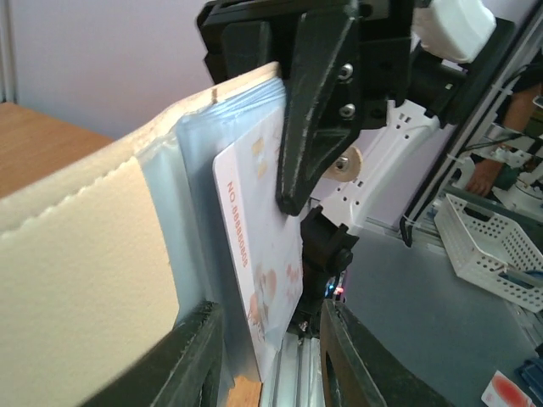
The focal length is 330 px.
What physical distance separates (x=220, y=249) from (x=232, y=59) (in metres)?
0.085

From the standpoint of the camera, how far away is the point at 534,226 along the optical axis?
118.9 cm

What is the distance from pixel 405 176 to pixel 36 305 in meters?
0.817

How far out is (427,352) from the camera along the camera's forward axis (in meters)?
0.533

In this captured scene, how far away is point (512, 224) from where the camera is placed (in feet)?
3.059

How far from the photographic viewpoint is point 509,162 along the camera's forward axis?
3.883 feet

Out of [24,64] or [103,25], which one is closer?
[103,25]

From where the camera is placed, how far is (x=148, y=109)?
758 mm

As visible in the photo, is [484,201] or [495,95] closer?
[495,95]

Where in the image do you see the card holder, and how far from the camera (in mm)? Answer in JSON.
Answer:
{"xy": [179, 178], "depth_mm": 79}

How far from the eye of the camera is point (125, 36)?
0.689 metres

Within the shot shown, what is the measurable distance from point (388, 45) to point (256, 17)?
63 mm

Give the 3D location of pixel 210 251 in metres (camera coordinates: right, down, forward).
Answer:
(-0.016, 0.014, 0.094)

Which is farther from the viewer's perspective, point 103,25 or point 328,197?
point 103,25

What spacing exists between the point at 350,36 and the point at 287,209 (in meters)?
0.071

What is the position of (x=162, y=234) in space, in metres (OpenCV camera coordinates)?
(-0.024, 0.008, 0.075)

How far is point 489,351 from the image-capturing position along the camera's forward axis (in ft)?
1.905

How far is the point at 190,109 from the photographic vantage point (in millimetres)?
82
